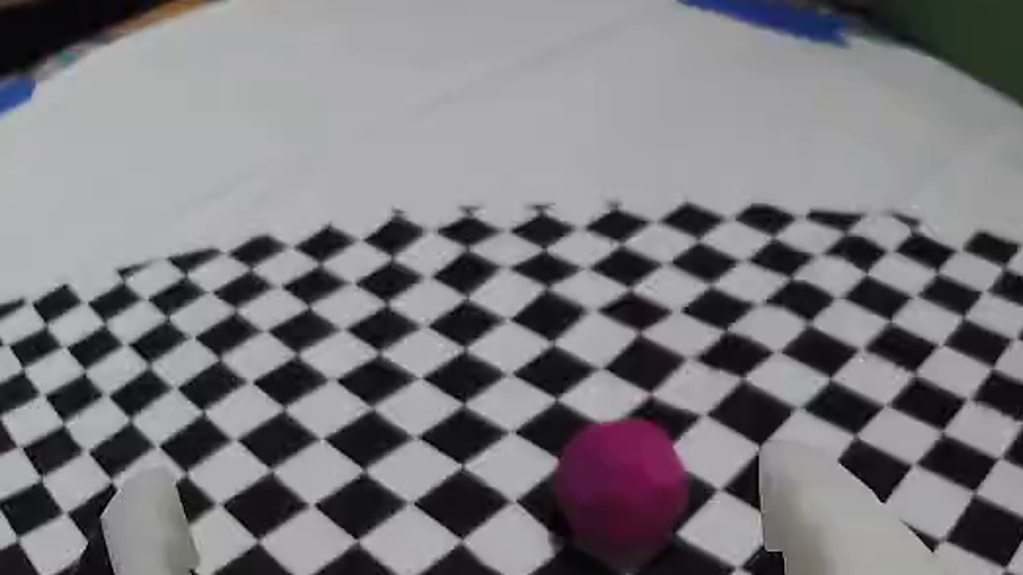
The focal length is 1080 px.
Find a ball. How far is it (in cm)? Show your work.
Position in the image: (624, 486)
Edge pixels: (580, 549), (660, 428)
Size in the image = sqrt((660 - 580)^2 + (549 - 428)^2) = 145 px
True size ≈ 3.7 cm
Depth = focal length * true size / size in the image = 1080 * 3.7 / 145 = 27.6 cm
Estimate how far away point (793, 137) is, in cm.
47.1
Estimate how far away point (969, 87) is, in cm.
52.9
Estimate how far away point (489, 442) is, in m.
0.30
